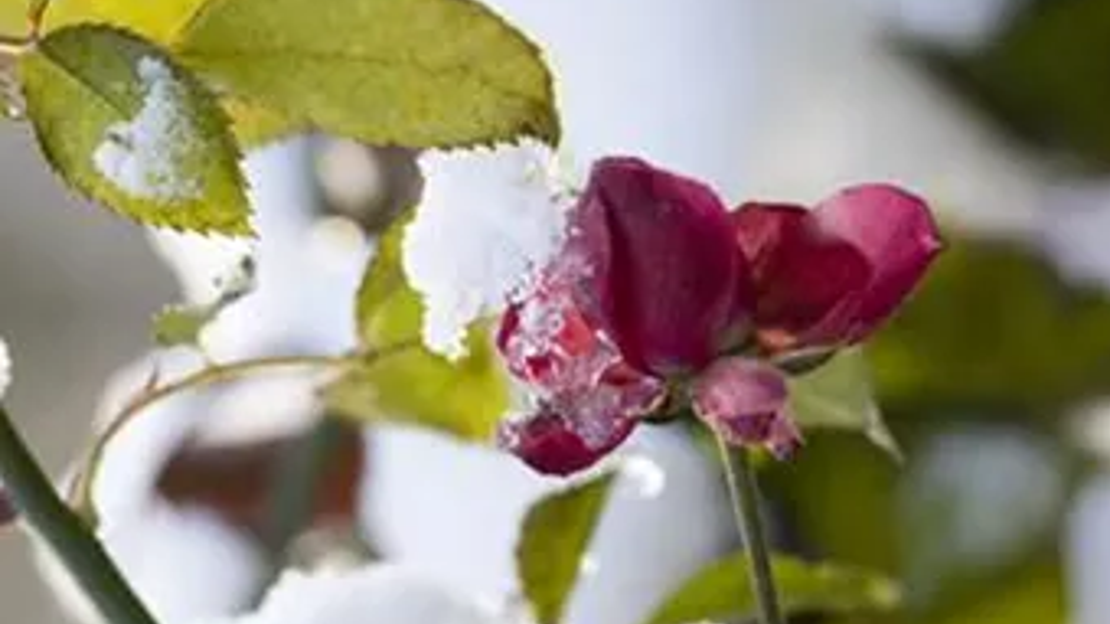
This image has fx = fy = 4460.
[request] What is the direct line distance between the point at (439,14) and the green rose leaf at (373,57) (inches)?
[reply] 0.3
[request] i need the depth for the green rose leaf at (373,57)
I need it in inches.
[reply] 17.1
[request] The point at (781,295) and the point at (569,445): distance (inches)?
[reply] 1.1
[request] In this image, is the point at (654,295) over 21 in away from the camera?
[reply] no
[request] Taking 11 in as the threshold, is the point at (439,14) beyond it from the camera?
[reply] yes
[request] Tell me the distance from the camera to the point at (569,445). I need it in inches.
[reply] 16.5
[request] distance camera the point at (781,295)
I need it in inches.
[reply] 17.0
